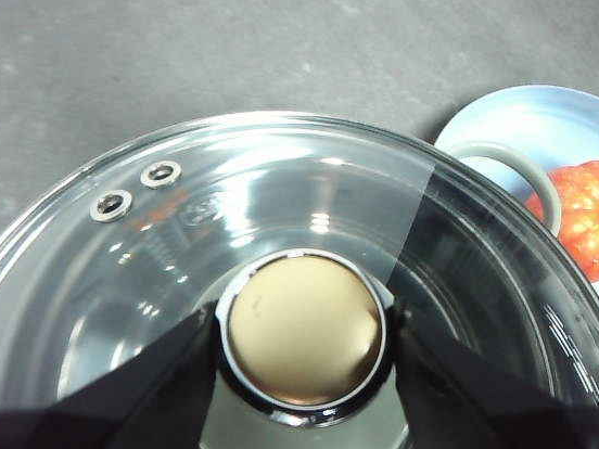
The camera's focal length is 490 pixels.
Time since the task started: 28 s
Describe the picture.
A pot with a clear glass lid and a round beige-topped knob sits on a grey surface, beside a light blue dish with a bumpy orange-red object on it.
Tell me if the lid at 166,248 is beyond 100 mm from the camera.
Yes
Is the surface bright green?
No, it's grey.
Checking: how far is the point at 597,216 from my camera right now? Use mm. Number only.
320
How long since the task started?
The task started 28 seconds ago.
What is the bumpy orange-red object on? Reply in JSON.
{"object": "bumpy orange-red object", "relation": "on", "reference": "light blue dish"}
